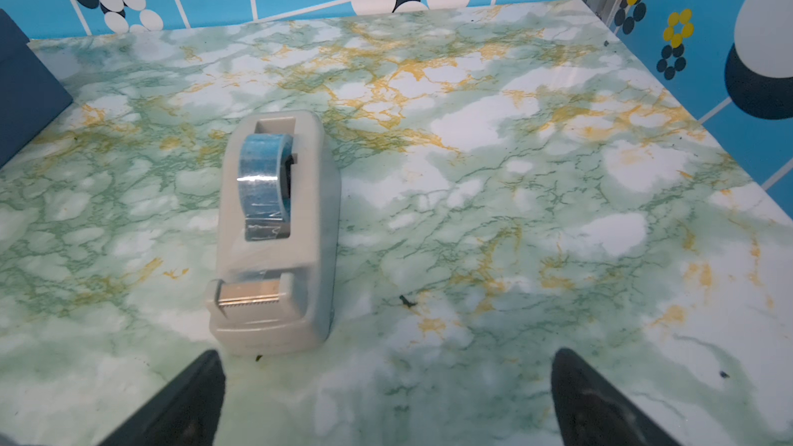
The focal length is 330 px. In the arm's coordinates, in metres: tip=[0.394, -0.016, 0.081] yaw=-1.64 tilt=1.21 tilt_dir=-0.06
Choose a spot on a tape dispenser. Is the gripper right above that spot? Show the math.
Tape dispenser: pixel (277, 227)
Where the gripper would land: (387, 413)
Gap right in the picture ≈ -0.052 m
Gap up in the picture ≈ 0.068 m
Picture right, in the arm's axes = (cos(yaw), sin(yaw)) = (cos(-1.64), sin(-1.64)) = (-0.069, -0.998)
Picture up, in the arm's axes = (-sin(yaw), cos(yaw)) = (0.998, -0.069)
Move = gap right * picture right + gap up * picture up = -0.052 * (-0.069, -0.998) + 0.068 * (0.998, -0.069) = (0.071, 0.047) m
New position = tip + move = (0.394, -0.016) + (0.071, 0.047) = (0.465, 0.031) m
Length of the move = sqrt(0.071^2 + 0.047^2) = 0.085 m
Lined up (within 0.02 m)? 0.085 >= 0.02, so no
